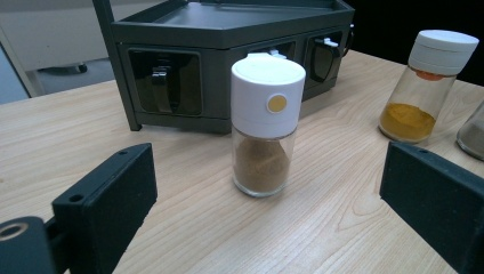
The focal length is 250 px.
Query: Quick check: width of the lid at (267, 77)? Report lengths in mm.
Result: 65 mm
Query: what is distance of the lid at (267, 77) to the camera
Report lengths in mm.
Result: 218 mm
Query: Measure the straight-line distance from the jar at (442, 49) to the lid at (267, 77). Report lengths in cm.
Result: 24.9 cm
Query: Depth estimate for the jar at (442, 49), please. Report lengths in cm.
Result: 30.5 cm
